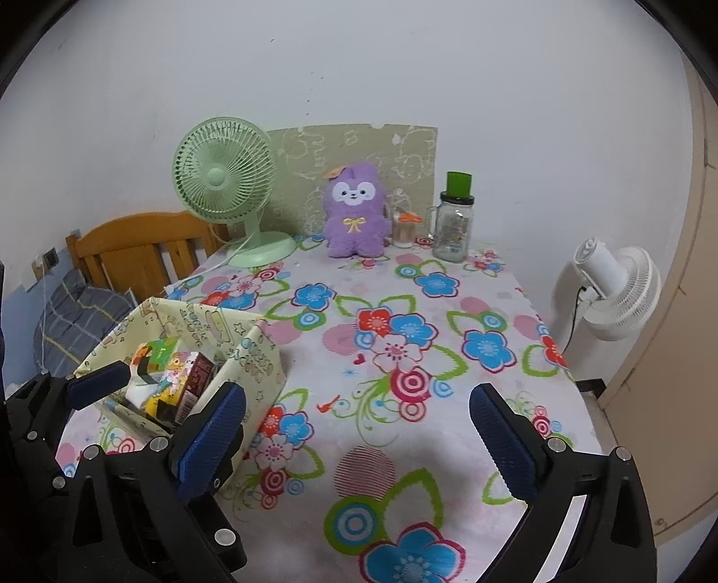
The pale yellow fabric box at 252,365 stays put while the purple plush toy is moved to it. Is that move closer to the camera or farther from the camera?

closer

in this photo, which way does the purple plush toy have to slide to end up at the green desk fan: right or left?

left

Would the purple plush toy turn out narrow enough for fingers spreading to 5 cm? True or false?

false

